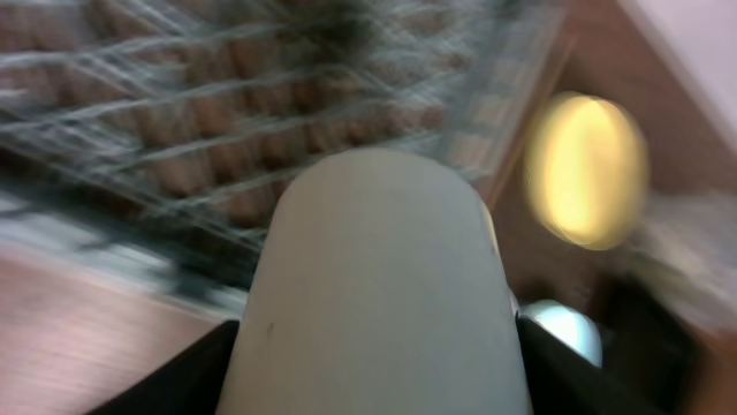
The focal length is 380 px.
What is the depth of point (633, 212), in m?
0.523
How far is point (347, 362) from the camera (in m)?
0.062
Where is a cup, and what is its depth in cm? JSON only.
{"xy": [380, 277], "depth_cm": 7.2}
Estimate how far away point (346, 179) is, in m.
0.091
